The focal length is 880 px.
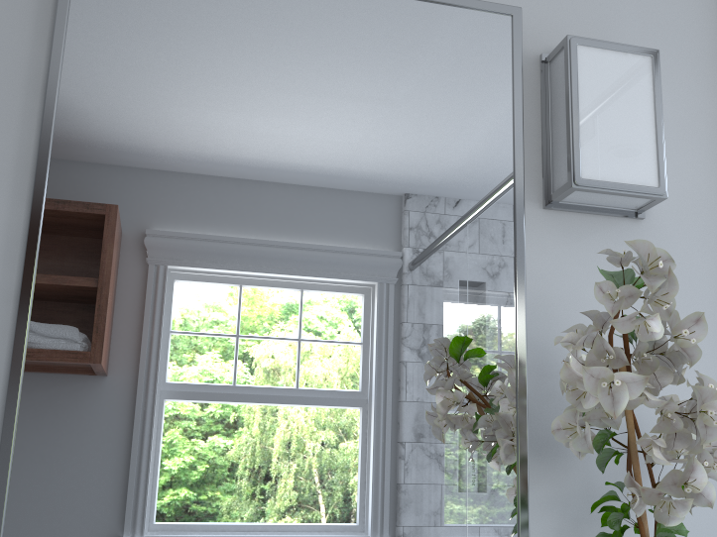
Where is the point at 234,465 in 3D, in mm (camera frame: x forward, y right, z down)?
(1153, -160, 255)

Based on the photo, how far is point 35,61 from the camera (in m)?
1.25

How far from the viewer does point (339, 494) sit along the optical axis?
3.85ft

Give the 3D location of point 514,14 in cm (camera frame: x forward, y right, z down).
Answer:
(140, 25, -41)

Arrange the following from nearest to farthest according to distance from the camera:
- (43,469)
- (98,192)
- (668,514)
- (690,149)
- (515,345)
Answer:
(668,514) → (43,469) → (98,192) → (515,345) → (690,149)

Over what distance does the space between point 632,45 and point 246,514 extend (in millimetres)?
987

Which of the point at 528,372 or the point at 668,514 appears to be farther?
the point at 528,372

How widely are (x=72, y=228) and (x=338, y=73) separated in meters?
0.44

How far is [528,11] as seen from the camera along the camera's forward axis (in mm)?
1447

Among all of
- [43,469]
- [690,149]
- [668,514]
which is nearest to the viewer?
[668,514]

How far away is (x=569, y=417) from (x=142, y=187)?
0.64m

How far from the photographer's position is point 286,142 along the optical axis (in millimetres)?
1273

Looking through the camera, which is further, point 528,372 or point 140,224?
point 528,372

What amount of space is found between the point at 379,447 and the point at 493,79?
23.5 inches

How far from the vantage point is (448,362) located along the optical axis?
4.10ft

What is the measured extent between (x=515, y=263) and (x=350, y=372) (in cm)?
30

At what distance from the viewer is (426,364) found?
1.24m

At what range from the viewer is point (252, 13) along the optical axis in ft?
4.29

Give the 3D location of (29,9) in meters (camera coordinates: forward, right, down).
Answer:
(1.27, -0.46, -0.36)

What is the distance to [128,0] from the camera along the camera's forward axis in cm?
127

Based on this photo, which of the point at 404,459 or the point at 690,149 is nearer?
the point at 404,459

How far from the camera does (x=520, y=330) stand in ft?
4.20

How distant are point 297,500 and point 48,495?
0.30 meters
